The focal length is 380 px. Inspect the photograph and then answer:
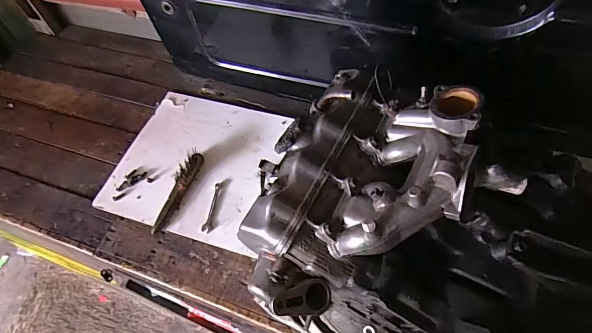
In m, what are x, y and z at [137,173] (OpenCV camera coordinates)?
(-0.373, 0.016, 0.882)

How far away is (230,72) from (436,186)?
737 millimetres

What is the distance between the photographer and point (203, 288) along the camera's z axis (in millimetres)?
744

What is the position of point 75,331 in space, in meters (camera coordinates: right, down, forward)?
(-0.784, 0.587, 1.337)

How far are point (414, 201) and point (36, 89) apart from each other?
111.9cm

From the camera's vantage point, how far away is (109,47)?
1.163m

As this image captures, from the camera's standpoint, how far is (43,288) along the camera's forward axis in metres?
1.444

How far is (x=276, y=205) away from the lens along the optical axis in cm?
47.7

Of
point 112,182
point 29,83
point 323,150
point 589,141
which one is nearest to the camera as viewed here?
point 323,150

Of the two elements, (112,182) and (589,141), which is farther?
(112,182)

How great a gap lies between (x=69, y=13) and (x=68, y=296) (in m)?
0.999

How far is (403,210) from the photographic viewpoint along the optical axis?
42.6 cm

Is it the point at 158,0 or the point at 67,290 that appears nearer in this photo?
the point at 158,0

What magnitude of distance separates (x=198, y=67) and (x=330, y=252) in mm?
730

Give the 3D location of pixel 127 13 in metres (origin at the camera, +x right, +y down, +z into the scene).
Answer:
(-0.469, -0.427, 1.047)

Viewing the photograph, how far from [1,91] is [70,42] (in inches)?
9.38

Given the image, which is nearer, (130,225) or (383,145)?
(383,145)

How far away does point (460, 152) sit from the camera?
441mm

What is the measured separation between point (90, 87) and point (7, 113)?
0.733 ft

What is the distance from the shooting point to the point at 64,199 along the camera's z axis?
86.1cm

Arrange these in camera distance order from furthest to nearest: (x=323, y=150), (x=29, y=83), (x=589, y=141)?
1. (x=29, y=83)
2. (x=589, y=141)
3. (x=323, y=150)

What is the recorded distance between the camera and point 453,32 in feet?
2.195

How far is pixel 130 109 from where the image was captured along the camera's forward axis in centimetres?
100.4
